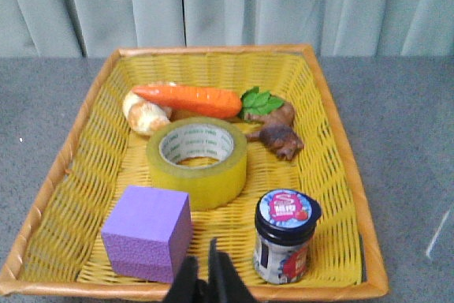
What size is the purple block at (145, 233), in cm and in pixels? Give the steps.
Physical size ~ 8.0 cm
Edge pixels: (137, 277), (155, 188)
Size in the image = sqrt((155 - 137)**2 + (277 - 188)**2) = 91 px
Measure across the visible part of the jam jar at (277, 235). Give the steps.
Physical size ~ 4.2 cm
Edge pixels: (256, 229), (309, 244)
Size in the image = sqrt((309 - 256)**2 + (244 - 229)**2) = 55 px
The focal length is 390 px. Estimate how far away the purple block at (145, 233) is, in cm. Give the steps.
Distance = focal length * physical size / size in the image = 390 * 8.0 / 91 = 34.3 cm
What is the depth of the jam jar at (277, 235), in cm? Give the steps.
Distance = focal length * physical size / size in the image = 390 * 4.2 / 55 = 29.8 cm
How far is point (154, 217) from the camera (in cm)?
32.5
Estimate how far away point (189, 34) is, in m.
0.680
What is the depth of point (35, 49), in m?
0.726
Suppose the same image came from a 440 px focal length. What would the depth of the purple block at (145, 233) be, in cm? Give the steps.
Distance = focal length * physical size / size in the image = 440 * 8.0 / 91 = 38.7 cm
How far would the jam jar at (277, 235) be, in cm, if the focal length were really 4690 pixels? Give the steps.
Distance = focal length * physical size / size in the image = 4690 * 4.2 / 55 = 358.1 cm
